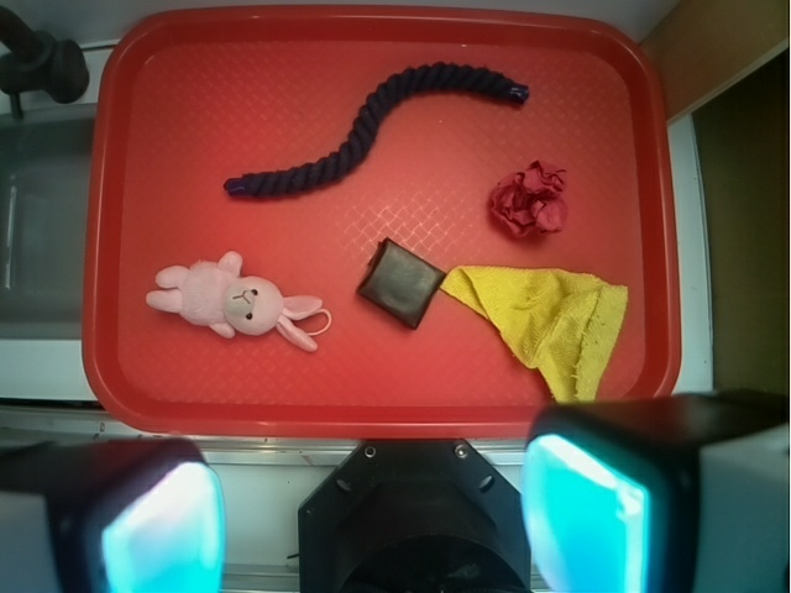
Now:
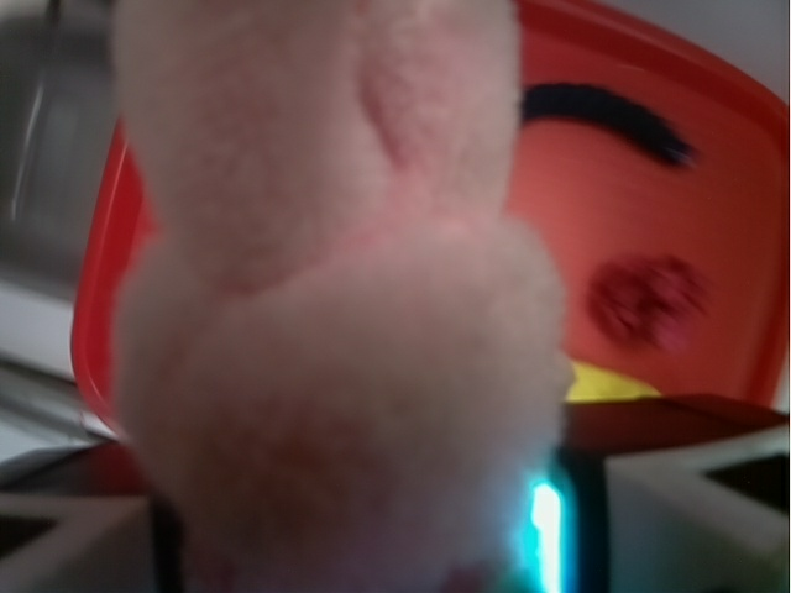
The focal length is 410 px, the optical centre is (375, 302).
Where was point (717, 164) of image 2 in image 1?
[554, 91]
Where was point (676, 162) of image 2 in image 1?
[523, 100]
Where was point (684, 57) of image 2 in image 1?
[501, 25]
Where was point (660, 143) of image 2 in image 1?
[503, 90]
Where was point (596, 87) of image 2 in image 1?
[442, 65]
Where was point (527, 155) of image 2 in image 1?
[409, 126]
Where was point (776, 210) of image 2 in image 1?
[615, 109]
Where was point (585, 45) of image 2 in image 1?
[427, 41]
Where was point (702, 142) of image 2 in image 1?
[537, 80]
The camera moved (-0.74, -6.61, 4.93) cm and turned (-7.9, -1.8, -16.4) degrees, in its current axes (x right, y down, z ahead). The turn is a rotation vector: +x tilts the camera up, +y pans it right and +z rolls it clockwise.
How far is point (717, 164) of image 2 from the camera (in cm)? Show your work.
In image 1: (554, 91)
Lens distortion: too large to triangulate
Estimated depth ≈ 19.7 cm
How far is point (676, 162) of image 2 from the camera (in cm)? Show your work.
In image 1: (523, 100)
Lens distortion: too large to triangulate
Estimated depth ≈ 19.6 cm
